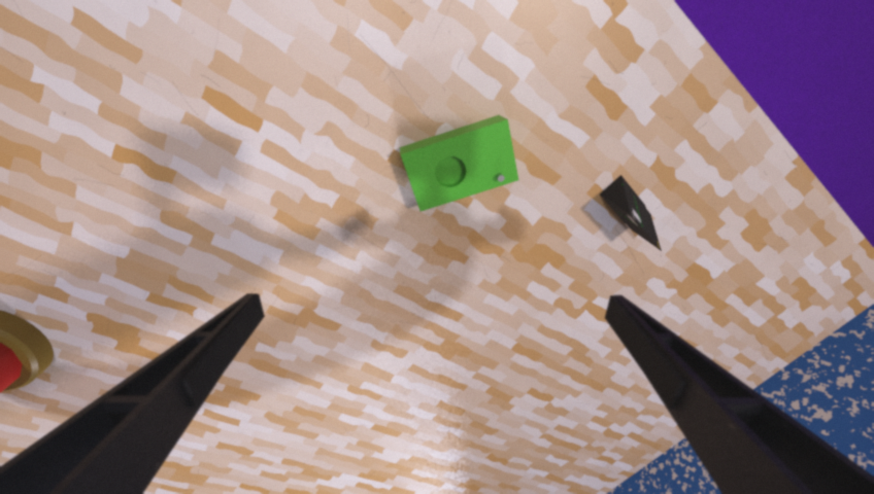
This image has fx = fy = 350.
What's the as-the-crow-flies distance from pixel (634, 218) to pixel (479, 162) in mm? 139
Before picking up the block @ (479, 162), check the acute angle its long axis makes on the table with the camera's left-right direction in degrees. 16
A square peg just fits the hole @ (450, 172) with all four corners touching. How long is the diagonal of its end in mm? 25
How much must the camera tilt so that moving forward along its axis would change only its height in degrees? 29
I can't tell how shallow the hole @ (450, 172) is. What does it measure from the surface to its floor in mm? 7
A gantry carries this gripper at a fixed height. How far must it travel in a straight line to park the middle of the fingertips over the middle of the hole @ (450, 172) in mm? 35
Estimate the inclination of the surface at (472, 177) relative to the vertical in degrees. 90
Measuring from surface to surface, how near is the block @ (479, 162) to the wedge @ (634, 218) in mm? 93
